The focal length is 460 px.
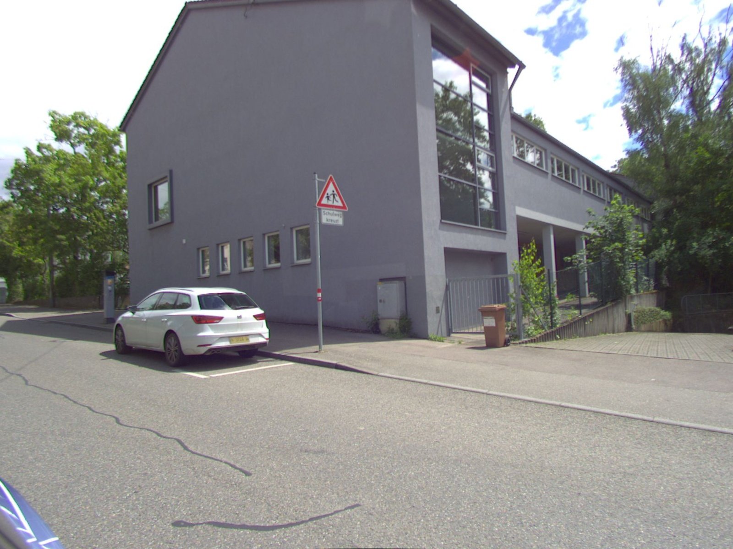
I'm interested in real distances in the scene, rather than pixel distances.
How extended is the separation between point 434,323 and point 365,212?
365cm

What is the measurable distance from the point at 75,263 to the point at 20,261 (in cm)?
1248

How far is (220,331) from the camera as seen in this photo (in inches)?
325

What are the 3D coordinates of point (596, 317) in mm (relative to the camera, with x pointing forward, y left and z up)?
(14864, -7549, -1371)

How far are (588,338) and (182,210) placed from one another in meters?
17.0

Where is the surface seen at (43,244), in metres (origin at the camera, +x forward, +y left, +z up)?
(34.97, 24.36, 2.18)

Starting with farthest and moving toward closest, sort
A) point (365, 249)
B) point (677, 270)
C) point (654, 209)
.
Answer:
point (654, 209)
point (677, 270)
point (365, 249)

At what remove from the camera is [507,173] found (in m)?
15.6

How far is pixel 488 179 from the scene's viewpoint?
1611 cm

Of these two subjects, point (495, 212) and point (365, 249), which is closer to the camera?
point (365, 249)

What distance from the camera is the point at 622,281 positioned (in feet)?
57.3

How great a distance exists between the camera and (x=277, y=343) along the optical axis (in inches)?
416

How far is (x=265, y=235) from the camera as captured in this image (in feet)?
53.9

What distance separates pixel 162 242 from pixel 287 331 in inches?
470

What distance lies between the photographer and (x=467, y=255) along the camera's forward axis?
14.2m

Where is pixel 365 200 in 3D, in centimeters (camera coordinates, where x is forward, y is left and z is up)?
(1298, 2, 205)

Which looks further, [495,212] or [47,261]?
[47,261]

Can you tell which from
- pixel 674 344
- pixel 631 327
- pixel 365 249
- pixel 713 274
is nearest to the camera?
pixel 674 344

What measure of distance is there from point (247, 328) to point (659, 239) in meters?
23.7

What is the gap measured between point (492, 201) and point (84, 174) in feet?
92.6

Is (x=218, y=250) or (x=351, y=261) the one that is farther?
(x=218, y=250)

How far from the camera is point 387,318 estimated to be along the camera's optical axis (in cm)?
1218

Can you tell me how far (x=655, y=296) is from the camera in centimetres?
2188
